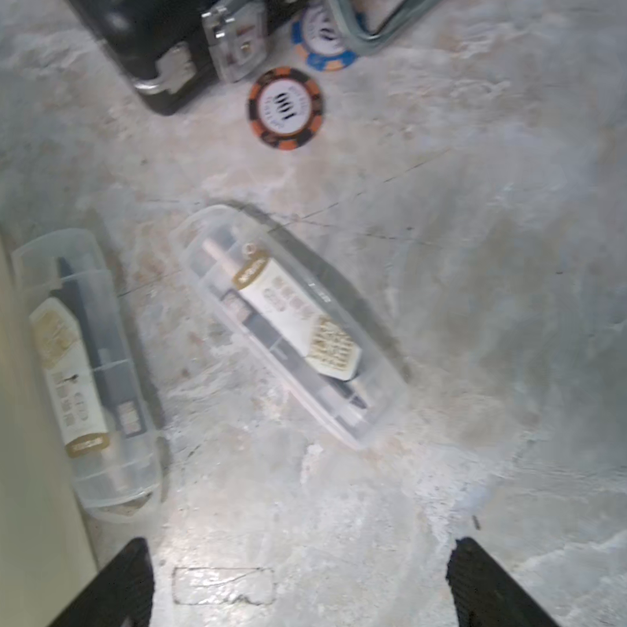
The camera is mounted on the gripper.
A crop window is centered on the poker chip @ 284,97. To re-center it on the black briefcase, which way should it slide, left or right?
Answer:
left
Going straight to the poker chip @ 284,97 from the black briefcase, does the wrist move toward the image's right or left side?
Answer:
right
